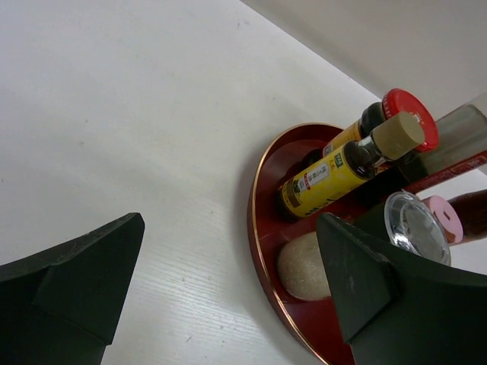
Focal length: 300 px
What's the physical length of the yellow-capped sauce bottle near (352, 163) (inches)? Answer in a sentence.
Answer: Based on the photo, the length of the yellow-capped sauce bottle near (352, 163) is estimated at 5.8 inches.
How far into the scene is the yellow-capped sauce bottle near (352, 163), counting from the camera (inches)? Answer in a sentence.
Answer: The camera depth at the yellow-capped sauce bottle near (352, 163) is 9.5 inches.
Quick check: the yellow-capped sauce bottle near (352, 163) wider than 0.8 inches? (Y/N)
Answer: Y.
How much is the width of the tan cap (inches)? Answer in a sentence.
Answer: The width across the tan cap works out to 1.4 inches.
